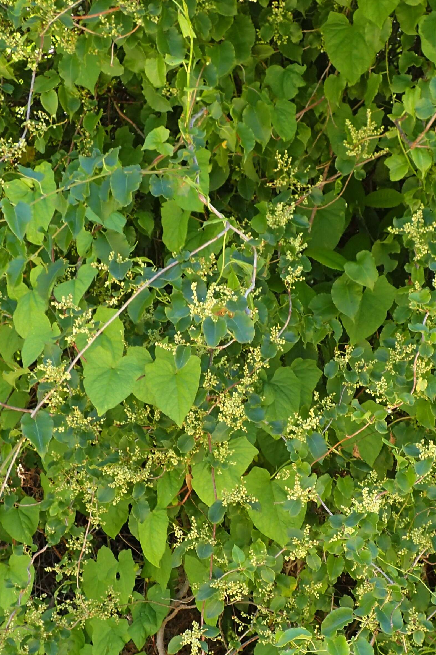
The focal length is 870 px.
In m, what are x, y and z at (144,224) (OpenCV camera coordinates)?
(-0.12, -0.17, 1.47)

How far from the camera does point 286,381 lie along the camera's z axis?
1.44 m

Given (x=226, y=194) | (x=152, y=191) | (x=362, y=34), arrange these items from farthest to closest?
(x=226, y=194) > (x=362, y=34) > (x=152, y=191)

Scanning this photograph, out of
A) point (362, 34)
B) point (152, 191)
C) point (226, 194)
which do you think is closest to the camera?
point (152, 191)

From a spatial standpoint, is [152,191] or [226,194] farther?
[226,194]

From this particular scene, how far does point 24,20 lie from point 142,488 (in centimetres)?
74

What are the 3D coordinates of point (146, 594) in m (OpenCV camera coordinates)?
(-0.14, 0.53, 1.69)

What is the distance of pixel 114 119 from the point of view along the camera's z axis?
176cm

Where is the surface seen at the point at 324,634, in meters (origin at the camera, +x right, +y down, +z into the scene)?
(0.15, 0.44, 1.20)

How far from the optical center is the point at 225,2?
139cm

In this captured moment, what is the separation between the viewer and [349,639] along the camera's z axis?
1396mm

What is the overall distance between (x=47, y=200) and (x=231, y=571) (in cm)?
63

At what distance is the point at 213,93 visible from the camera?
4.38 ft

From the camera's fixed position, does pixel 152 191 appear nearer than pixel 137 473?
Yes

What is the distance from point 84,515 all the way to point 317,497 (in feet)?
2.87

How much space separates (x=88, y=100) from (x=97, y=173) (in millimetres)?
385

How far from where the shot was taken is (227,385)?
1326 millimetres

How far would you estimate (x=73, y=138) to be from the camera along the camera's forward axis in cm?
163

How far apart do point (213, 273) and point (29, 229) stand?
26 centimetres

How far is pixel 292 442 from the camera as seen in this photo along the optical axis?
1246 millimetres

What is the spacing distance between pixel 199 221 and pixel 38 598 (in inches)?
33.3

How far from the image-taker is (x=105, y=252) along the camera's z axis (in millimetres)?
1247

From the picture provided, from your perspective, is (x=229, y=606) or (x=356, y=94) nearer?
(x=356, y=94)
